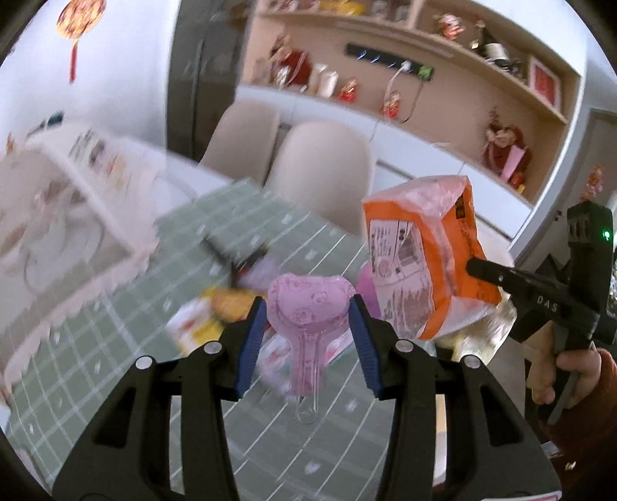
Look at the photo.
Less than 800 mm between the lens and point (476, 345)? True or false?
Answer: true
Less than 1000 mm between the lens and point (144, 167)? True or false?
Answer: true
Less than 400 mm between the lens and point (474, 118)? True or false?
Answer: false
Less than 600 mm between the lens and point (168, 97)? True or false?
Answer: false
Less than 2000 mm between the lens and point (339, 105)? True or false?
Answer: true
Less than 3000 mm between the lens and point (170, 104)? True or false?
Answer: true
